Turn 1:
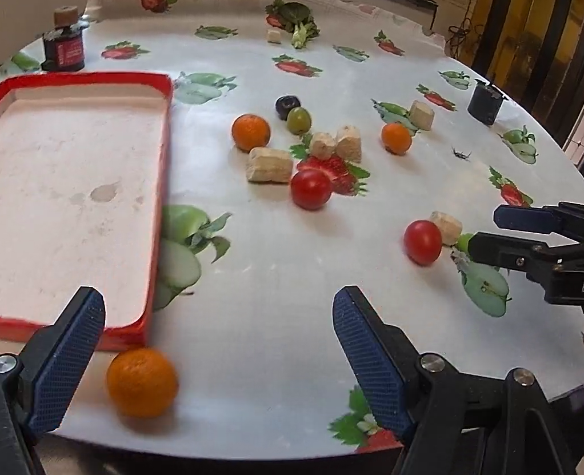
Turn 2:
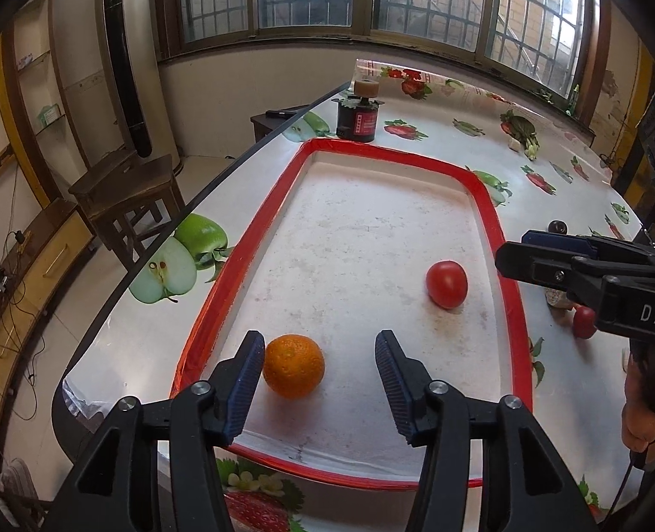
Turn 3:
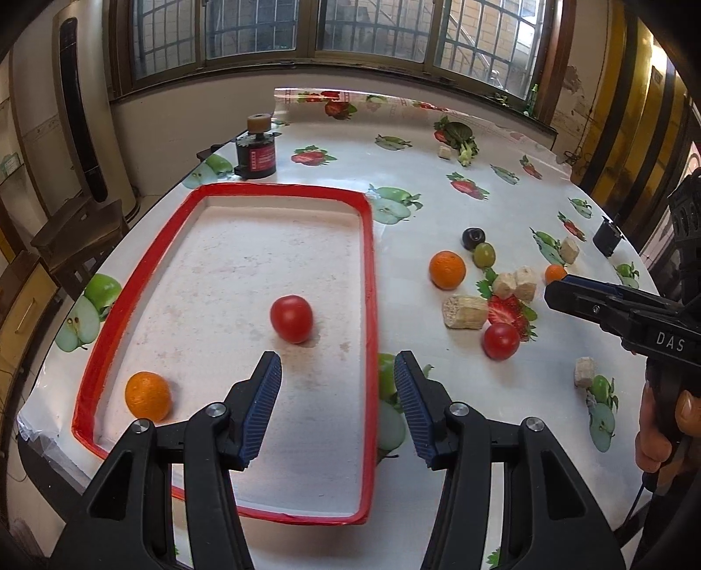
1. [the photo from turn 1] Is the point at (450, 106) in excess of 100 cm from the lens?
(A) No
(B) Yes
A
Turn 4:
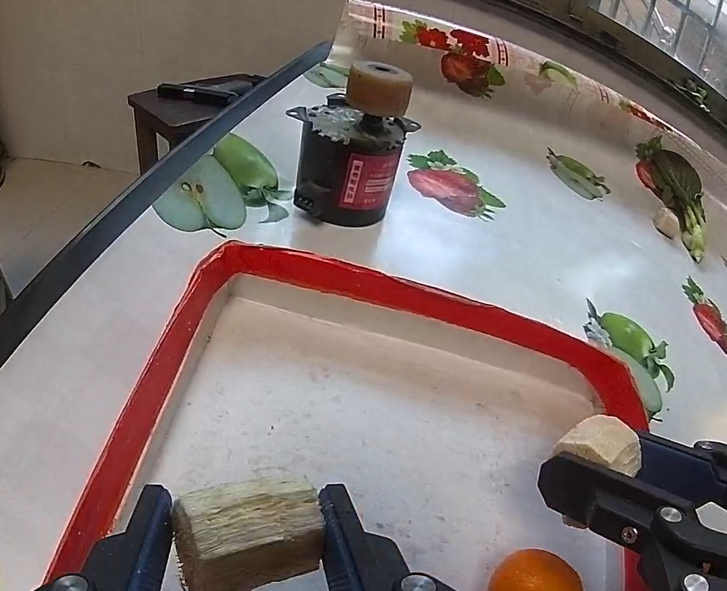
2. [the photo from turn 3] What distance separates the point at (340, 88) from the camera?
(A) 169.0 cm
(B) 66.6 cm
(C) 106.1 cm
C
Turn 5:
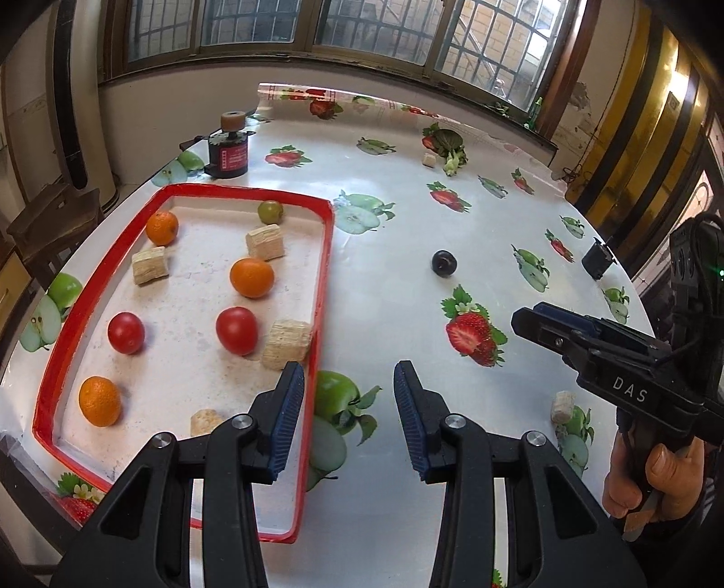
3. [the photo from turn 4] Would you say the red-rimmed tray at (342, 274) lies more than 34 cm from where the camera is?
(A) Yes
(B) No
B
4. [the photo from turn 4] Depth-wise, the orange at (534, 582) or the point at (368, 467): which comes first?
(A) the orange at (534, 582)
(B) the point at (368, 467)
A
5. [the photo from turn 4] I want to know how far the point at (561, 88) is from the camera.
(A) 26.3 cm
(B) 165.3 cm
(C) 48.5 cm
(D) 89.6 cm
C
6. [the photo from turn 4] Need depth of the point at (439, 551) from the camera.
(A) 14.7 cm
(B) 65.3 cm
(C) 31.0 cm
A
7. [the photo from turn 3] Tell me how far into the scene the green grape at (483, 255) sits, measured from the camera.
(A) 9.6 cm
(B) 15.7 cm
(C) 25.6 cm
C
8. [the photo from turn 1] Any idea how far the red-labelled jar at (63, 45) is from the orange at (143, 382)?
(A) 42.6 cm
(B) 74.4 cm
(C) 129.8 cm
A
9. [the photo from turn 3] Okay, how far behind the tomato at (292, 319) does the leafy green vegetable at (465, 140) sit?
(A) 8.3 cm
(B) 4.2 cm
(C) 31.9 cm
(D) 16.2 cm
C
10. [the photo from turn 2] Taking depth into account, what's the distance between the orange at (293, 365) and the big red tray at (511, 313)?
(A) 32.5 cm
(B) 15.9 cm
B
